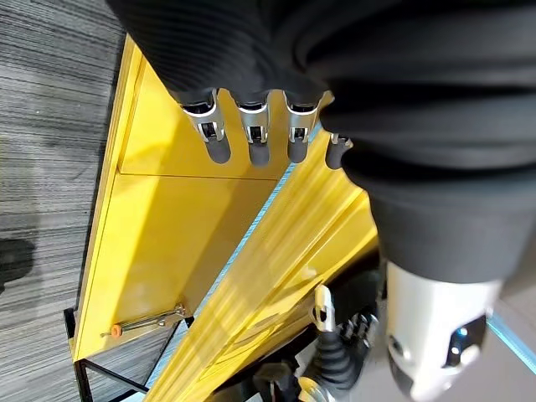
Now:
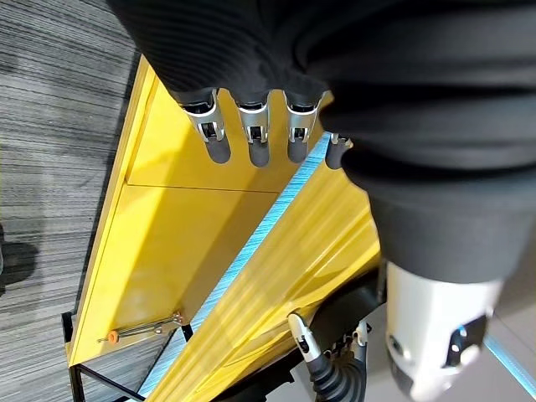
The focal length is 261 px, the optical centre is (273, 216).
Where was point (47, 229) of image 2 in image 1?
[42, 224]
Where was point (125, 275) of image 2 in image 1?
[124, 268]
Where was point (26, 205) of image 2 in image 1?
[18, 200]
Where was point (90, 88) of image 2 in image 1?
[77, 74]
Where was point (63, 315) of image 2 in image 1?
[64, 311]
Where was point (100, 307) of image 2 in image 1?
[100, 302]
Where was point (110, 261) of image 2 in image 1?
[107, 254]
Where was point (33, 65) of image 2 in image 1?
[16, 52]
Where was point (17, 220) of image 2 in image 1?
[10, 216]
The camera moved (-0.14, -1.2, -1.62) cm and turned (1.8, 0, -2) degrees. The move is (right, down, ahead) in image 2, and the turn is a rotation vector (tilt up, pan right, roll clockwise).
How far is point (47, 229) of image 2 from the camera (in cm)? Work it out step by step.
In image 1: (42, 224)
Lens distortion: small
With the camera's turn undone = (42, 224) rotated by (-1.8, 0, 2) degrees = (41, 224)
Shift in x = 41 - 47 = -6 px, too small to triangulate
Depth by eye ≈ 73.1 cm
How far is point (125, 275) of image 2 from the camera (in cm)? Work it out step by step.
In image 1: (124, 268)
Lens distortion: small
With the camera's turn undone = (124, 268) rotated by (-1.8, 0, 2) degrees = (121, 271)
Shift in x = 121 - 125 = -4 px, too small to triangulate
Depth by eye ≈ 70.7 cm
